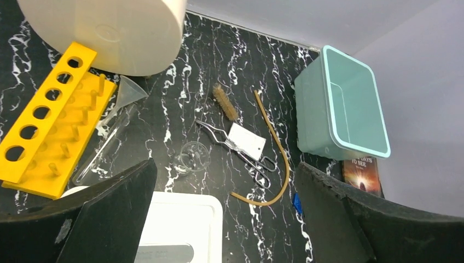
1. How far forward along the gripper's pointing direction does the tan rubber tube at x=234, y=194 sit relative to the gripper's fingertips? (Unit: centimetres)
15.1 cm
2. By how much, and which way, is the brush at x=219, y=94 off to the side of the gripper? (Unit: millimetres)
left 17 mm
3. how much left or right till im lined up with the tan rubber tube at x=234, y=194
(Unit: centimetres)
right 1.7 cm
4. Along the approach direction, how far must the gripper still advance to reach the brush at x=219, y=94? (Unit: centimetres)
35.6 cm
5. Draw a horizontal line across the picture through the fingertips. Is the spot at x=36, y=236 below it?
yes
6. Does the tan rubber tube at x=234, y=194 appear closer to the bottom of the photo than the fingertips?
yes
